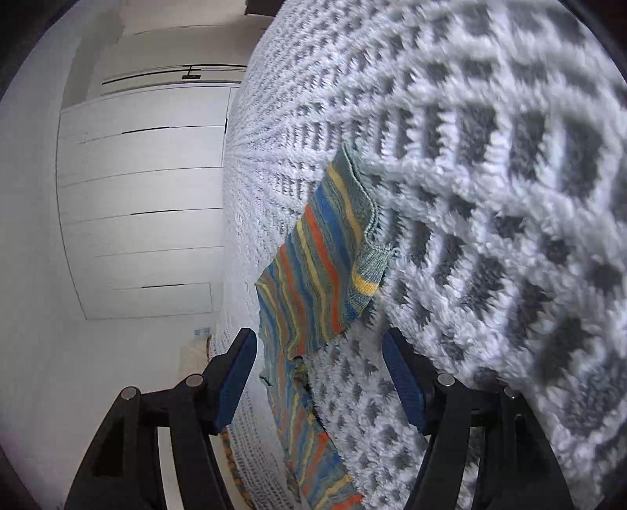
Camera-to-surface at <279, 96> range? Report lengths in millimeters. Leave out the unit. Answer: 285
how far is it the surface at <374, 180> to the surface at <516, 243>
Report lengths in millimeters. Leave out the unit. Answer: 92
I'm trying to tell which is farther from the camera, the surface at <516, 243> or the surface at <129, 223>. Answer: surface at <129, 223>
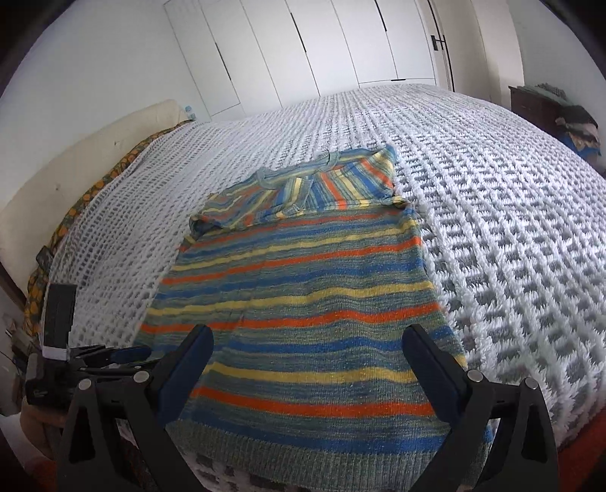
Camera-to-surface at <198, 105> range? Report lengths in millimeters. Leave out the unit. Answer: 1791
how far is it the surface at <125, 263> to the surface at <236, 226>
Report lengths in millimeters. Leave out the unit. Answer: 342
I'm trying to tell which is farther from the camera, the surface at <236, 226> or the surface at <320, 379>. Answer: surface at <236, 226>
